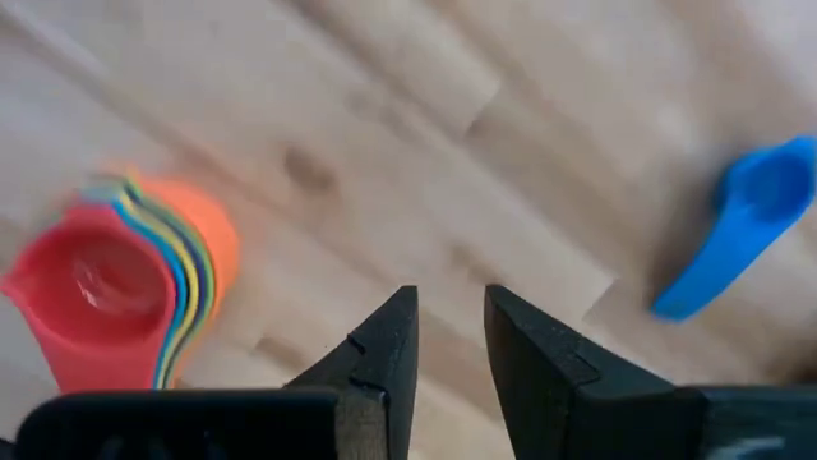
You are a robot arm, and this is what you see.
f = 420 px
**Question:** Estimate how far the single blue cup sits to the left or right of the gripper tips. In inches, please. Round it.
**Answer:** right: 8 inches

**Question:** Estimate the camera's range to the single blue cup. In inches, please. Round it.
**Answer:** approx. 10 inches

